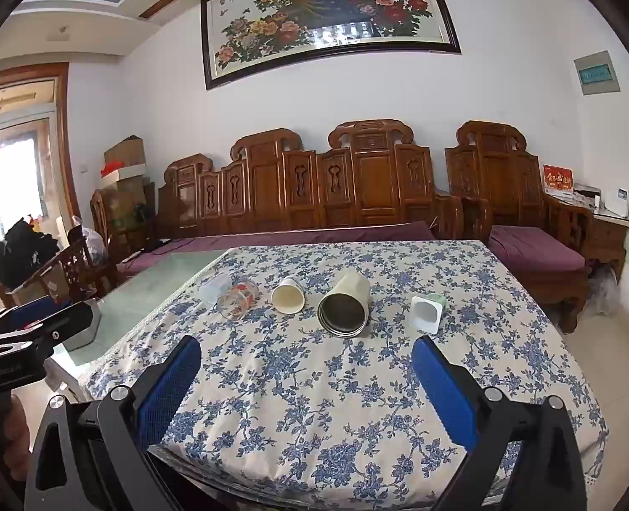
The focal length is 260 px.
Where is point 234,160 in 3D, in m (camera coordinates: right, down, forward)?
(-0.565, -0.684, 1.696)

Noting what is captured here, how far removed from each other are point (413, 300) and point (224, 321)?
40.4 cm

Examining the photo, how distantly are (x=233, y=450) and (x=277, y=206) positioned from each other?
5.002ft

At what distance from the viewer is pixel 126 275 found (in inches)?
55.57

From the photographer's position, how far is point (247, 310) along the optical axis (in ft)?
1.922

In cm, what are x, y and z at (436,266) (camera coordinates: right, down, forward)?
(34.5, 2.8, 67.8)

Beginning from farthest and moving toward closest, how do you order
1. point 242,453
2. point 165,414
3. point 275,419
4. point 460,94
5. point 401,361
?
point 460,94, point 401,361, point 275,419, point 242,453, point 165,414

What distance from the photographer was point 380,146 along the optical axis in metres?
1.436

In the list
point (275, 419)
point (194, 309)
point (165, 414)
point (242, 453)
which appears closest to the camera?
point (165, 414)

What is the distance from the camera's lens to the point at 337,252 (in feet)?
2.815

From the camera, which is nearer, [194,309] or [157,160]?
[194,309]

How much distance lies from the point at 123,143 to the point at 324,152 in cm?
174.1

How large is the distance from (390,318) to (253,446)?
1.142ft

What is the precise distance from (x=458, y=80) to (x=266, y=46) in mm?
1296

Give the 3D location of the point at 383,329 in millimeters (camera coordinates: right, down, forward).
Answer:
(131, 139, 466)

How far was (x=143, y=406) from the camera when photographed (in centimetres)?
5.9

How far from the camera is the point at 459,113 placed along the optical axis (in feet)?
4.118

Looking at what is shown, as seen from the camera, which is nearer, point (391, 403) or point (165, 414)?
point (165, 414)

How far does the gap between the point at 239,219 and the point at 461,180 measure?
1477mm

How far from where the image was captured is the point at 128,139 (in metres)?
1.694

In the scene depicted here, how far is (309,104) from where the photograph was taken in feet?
4.867

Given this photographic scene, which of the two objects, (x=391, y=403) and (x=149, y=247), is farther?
(x=149, y=247)

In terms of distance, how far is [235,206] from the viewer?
1743 millimetres
